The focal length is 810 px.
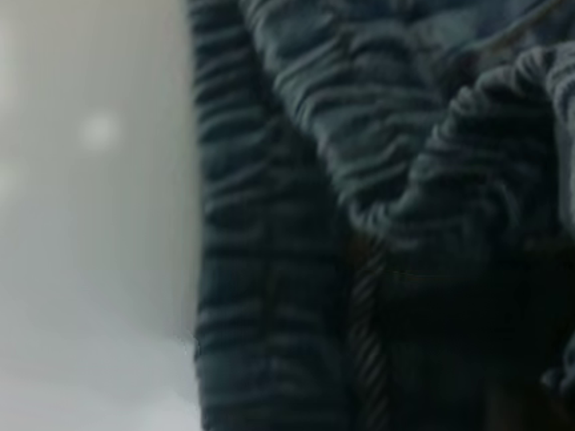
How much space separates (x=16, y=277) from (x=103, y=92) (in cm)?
5.6

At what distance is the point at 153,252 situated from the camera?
0.233 m

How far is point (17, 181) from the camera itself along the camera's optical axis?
21.8cm

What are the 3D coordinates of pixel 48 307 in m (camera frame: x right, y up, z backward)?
(-0.067, -0.026, -0.228)

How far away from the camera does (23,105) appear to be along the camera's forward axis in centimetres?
21.4

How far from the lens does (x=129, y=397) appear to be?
240mm

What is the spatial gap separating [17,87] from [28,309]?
61 millimetres

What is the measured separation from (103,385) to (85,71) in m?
0.091

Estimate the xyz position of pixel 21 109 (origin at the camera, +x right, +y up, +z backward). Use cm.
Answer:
(-7.0, 2.8, -21.4)

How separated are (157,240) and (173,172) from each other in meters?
0.020

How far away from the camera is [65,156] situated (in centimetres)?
21.9

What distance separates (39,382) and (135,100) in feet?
0.281

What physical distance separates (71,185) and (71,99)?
2.3 cm

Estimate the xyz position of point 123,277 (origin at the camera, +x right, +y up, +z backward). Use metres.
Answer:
(-0.047, -0.018, -0.231)

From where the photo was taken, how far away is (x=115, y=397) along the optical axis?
0.784 ft

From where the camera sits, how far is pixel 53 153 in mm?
218

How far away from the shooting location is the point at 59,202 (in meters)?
0.221

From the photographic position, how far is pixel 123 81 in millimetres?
219
